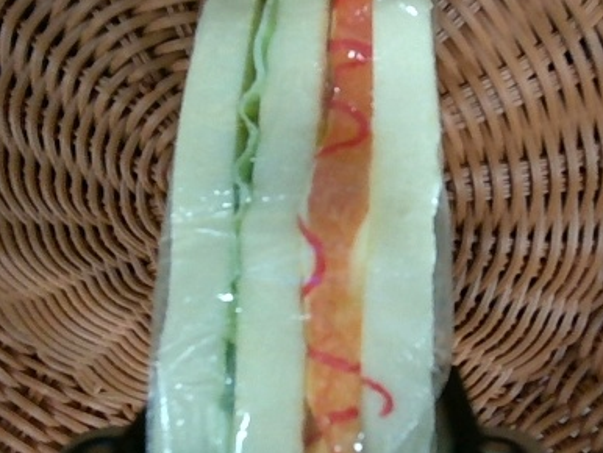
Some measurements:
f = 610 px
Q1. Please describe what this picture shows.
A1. The picture shows a sandwich in clear plastic wrapping, with green and orange fillings between pale slices of bread, set against a brown wicker basket.

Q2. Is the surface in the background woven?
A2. Yes, it is woven.

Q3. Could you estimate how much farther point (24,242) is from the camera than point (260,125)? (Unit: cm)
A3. Approximately 8.8cm.

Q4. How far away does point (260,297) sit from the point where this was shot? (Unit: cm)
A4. Approximately 10.6cm.

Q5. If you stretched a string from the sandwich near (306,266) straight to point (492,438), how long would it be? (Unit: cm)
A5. Approximately 5.4cm.

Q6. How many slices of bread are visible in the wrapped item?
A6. There are three slices of bread visible.

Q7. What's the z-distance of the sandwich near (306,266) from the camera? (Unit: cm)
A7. Approximately 10.5cm.

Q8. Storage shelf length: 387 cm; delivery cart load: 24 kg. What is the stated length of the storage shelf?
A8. The stated length of the storage shelf is 387 cm.

